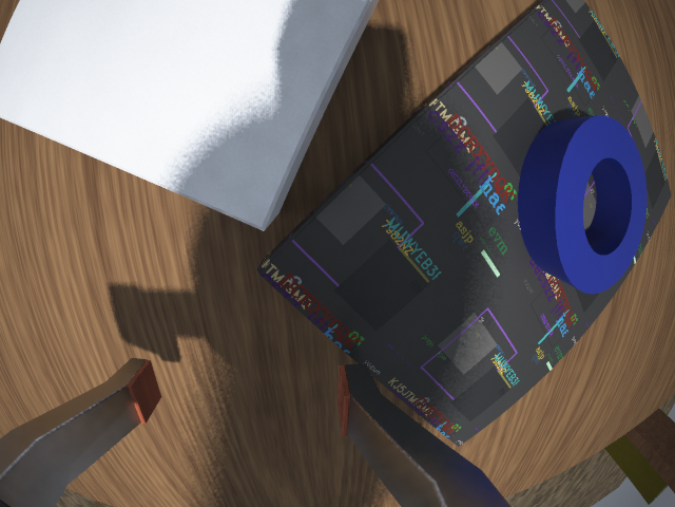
> Range to the book at x=452, y=231 in centimeters?
Approximately 9.1 centimetres
> how far is pixel x=531, y=160 from the book at x=452, y=231 in real life
[centimeters]
Approximately 3.7 centimetres
> Say which is more distant from the camera: pixel x=206, y=362 or pixel x=531, y=160.
Pixel x=206, y=362
> Find which of pixel x=21, y=210 and pixel x=595, y=354 lies farther from the camera.
Pixel x=595, y=354
